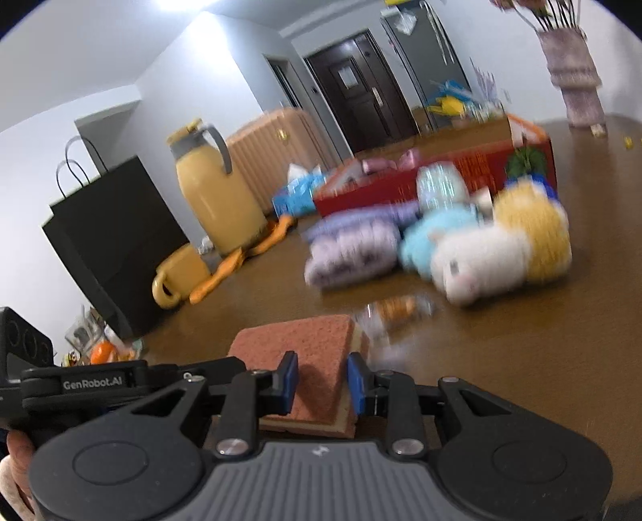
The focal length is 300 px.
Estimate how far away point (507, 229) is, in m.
0.177
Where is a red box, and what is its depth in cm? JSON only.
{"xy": [482, 163], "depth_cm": 28.3}
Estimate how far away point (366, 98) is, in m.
3.968
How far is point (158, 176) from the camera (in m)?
3.234
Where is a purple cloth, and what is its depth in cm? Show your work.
Pixel: (360, 254)
Opposite edges: (304, 271), (399, 239)
Apparent size = sqrt((399 - 304)^2 + (271 - 239)^2) = 100 px
True size ≈ 10.3 cm
Depth = focal length * true size / apparent size = 300 * 10.3 / 100 = 30.9 cm
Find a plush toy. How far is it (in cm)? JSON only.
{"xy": [527, 243], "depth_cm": 16.6}
